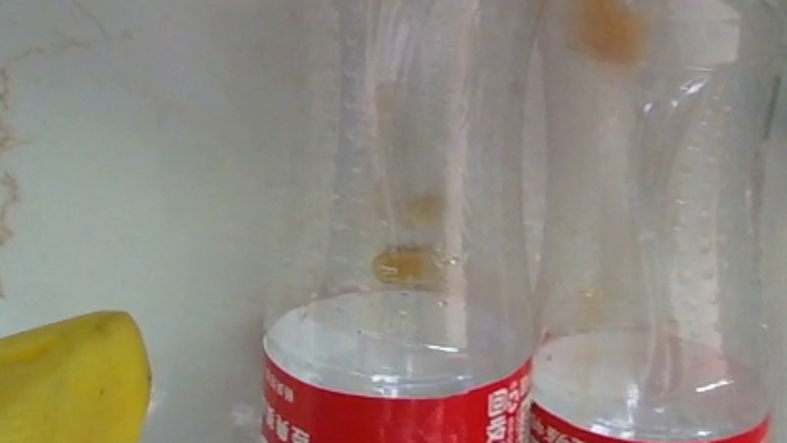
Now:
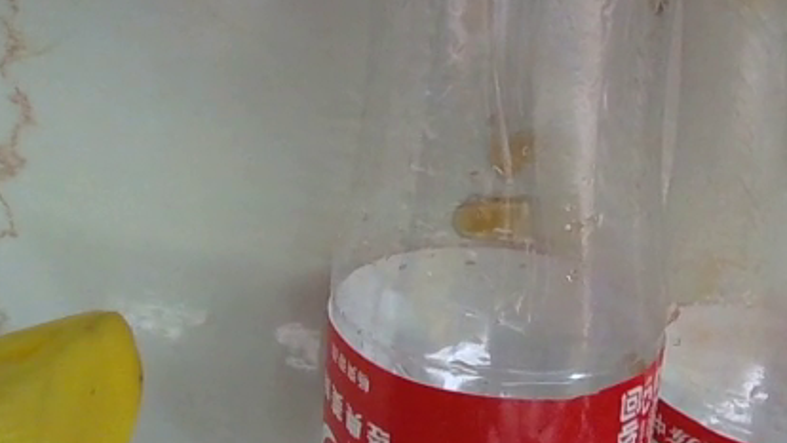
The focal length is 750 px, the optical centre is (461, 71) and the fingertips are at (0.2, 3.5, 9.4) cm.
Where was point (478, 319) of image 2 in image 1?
[374, 338]
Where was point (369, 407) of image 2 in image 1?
[294, 414]
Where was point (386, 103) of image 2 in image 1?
[303, 175]
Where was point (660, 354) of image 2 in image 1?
[526, 365]
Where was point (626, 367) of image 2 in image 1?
[492, 373]
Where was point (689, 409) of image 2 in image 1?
[559, 411]
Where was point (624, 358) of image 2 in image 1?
[490, 365]
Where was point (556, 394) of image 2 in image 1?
[435, 394]
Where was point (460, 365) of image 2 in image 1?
[362, 375]
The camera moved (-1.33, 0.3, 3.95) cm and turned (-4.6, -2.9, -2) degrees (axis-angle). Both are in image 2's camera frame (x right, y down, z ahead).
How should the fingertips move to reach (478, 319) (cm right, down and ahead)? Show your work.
Same point in image 1: (374, 338)
Lens distortion: small
Corrected for the turn = (374, 338) rotated by (4.6, 2.9, 2) degrees = (406, 268)
Parallax in x = 406 - 478 = -72 px
Pixels from centre = 406 - 461 = -55 px
Depth = (focal length * move right - pixels from centre * move ahead) / parallax = (750 * (-1.33) - (-55) * 3.95) / (-72) = (-997.5 - (-217.25)) / (-72) = -780.25 / (-72) = 10.8 cm
Right of the camera = (x - centre x) * depth / focal length = (478 - 461) * 10.8 / 750 = 0.2 cm
Down from the camera = (y - centre y) * depth / focal length = (319 - 71) * 10.8 / 750 = 3.6 cm
From the fingertips = (right, down, depth) - fingertips = (0.2, 3.6, 10.8) - (0.2, 3.5, 9.4) = (0.0, 0.1, 1.4) cm
Between the fingers? maybe
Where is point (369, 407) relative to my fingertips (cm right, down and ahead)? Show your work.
Same point in image 1: (294, 414)
Lens distortion: small
Corrected for the turn = (294, 414) rotated by (4.6, 2.9, 2) degrees = (328, 336)
Parallax in y = 336 - 407 = -71 px
Pixels from centre = 336 - 71 = 265 px
Depth = (focal length * move down - pixels from centre * move ahead) / parallax = (750 * 0.3 - 265 * 3.95) / (-71) = (225 - 1046.75) / (-71) = -821.75 / (-71) = 11.6 cm
Right of the camera = (x - centre x) * depth / focal length = (369 - 461) * 11.6 / 750 = -1.4 cm
Down from the camera = (y - centre y) * depth / focal length = (407 - 71) * 11.6 / 750 = 5.2 cm
From the fingertips = (right, down, depth) - fingertips = (-1.4, 5.2, 11.6) - (0.2, 3.5, 9.4) = (-1.6, 1.7, 2.2) cm
Between the fingers? no
